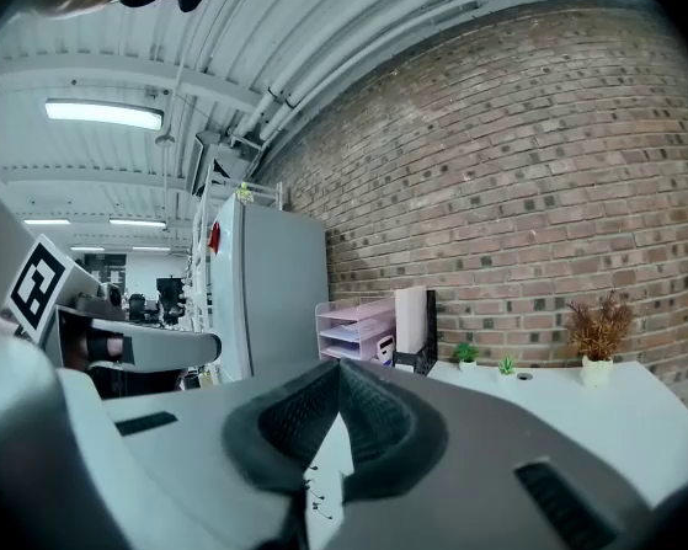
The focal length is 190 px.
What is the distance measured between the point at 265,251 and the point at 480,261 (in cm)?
88.7

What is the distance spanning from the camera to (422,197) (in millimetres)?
748

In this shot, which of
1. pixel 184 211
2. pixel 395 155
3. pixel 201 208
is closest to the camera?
pixel 395 155

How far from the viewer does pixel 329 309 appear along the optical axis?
827 millimetres

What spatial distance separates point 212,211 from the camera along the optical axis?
127.2 centimetres

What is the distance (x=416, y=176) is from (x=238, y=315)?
983 millimetres

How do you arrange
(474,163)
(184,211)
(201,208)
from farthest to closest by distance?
(184,211) → (201,208) → (474,163)

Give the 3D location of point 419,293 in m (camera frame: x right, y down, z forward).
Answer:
(0.275, 0.069, 0.655)

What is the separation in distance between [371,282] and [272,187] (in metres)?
1.496

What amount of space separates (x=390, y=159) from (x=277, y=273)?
0.802m

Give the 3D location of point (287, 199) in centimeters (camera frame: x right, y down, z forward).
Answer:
(-49.5, -65.6, 151.6)

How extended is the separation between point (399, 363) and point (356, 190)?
35.12 inches

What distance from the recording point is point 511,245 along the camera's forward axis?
1.736 ft

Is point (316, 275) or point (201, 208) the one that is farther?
point (201, 208)

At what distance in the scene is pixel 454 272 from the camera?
0.677 meters

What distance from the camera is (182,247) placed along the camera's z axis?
11.665ft

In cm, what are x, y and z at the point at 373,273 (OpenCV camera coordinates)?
(15.1, -0.6, 94.1)

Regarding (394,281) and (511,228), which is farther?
(394,281)

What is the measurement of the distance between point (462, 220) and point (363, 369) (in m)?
0.759

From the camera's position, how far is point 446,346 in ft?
2.290

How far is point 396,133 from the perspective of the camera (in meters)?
0.802

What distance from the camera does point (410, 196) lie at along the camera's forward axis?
786mm

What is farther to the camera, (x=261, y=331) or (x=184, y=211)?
(x=184, y=211)
